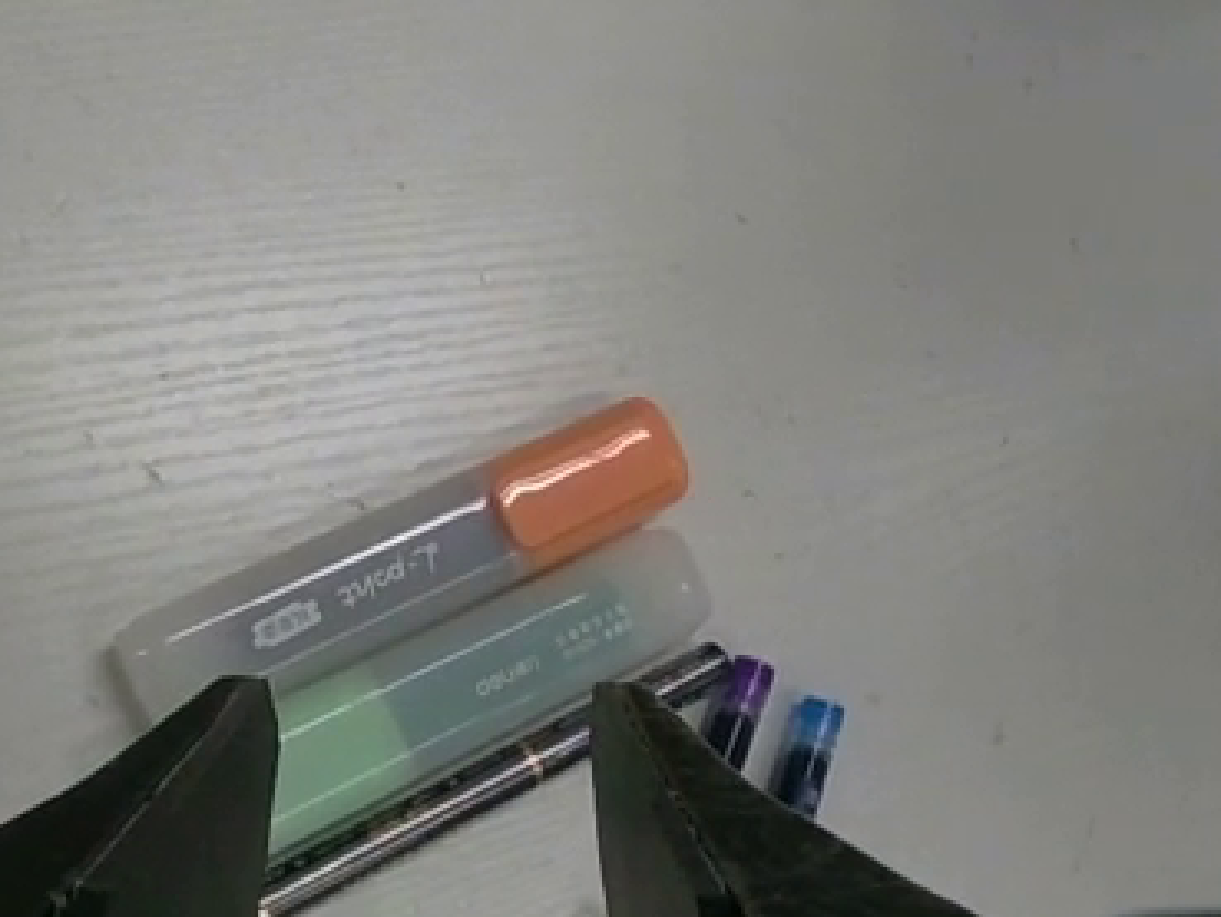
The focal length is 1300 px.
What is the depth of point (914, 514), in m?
0.296
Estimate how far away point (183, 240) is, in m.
0.245
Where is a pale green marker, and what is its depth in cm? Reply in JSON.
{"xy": [378, 729], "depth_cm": 23.0}
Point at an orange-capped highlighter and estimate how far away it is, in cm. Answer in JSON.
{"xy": [511, 518], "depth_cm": 24.3}
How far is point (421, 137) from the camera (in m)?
0.267
